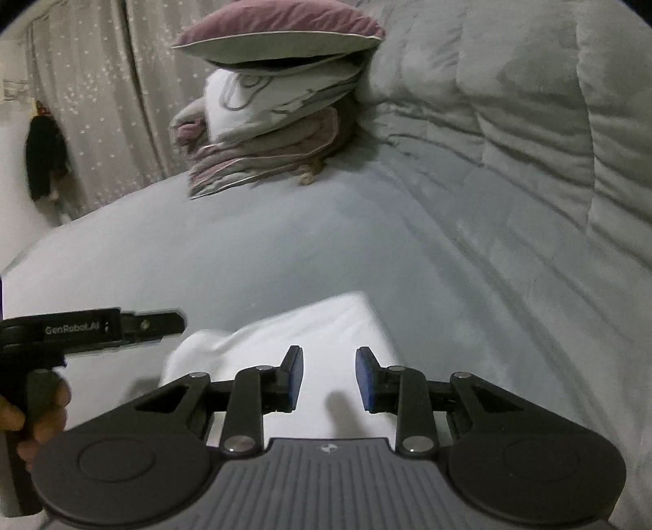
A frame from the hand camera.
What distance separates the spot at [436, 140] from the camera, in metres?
0.339 m.

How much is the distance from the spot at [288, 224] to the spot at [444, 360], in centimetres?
30.7 cm.

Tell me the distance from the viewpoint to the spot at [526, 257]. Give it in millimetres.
185 mm.

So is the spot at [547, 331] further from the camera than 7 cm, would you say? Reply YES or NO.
YES.

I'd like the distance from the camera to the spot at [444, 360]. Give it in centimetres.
18.9 cm.

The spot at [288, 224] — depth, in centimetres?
42.9 cm.

